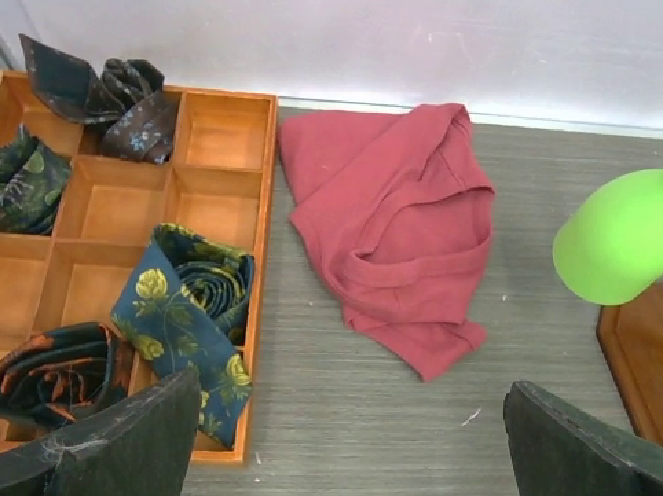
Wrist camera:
Confirm or deny: the red cloth located at (x=391, y=190) is wider than 4.5 in. True or false? Answer: True
Let me know the depth of the red cloth located at (x=391, y=190). Answer: 20.2 in
